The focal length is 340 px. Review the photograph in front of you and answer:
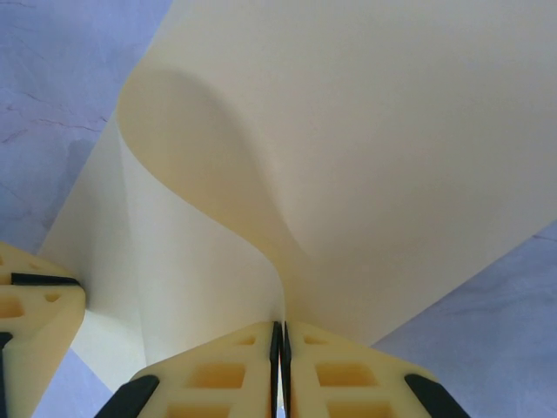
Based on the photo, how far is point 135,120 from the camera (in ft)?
0.326

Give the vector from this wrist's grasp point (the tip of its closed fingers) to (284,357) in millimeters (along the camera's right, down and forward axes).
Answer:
(1, -1, -13)

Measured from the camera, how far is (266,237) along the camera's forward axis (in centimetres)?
9.5

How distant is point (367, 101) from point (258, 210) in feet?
0.128

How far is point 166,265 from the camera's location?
10.8cm

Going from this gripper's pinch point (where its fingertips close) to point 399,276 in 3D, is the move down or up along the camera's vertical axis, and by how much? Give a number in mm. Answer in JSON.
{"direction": "up", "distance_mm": 19}

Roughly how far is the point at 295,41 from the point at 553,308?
3.30 inches

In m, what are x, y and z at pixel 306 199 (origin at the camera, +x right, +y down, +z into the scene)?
(0.008, -0.003, 0.088)

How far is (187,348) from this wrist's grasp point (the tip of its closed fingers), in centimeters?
4.0

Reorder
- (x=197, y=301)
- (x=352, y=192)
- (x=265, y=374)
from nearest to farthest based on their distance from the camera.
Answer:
1. (x=265, y=374)
2. (x=352, y=192)
3. (x=197, y=301)

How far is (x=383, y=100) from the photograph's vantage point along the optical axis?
76mm

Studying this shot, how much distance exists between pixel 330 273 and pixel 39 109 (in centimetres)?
10.6

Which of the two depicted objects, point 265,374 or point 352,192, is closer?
point 265,374

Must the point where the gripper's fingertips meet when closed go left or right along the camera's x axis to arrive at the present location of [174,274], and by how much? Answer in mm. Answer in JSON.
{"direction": "left", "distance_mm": 33}

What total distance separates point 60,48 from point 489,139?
11.9 cm

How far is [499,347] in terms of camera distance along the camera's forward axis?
81 millimetres

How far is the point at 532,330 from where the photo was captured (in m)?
0.078

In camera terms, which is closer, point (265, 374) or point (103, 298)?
point (265, 374)

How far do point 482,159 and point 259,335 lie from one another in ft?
0.206

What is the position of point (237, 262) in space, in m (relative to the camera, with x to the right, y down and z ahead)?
(-0.011, 0.015, 0.100)

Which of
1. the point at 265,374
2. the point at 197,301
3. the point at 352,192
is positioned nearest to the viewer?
the point at 265,374

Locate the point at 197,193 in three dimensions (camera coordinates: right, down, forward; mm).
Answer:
(-22, -5, 98)

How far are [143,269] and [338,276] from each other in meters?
0.064

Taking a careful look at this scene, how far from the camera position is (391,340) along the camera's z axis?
0.090 meters

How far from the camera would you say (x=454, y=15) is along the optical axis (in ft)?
0.223

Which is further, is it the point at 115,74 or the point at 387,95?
the point at 115,74

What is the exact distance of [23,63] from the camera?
0.108 metres
